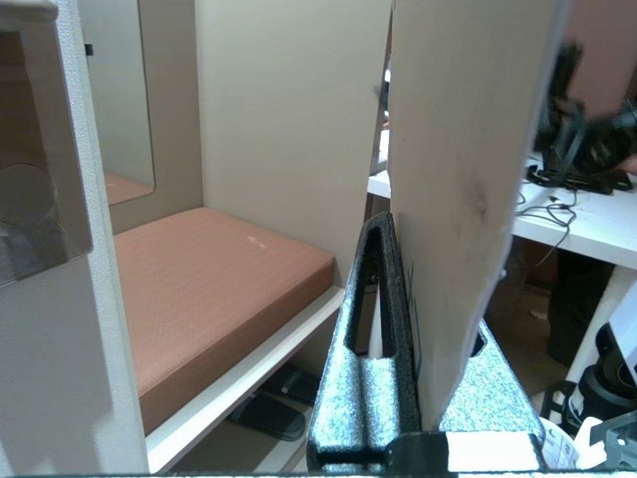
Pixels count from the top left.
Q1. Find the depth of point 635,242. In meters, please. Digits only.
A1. 0.715

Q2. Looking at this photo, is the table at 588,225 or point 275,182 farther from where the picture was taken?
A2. point 275,182

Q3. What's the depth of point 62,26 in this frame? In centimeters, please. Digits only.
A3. 26.9

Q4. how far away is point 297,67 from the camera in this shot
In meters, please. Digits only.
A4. 0.930

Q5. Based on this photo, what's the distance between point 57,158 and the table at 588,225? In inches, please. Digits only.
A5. 32.8

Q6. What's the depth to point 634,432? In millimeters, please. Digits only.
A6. 289

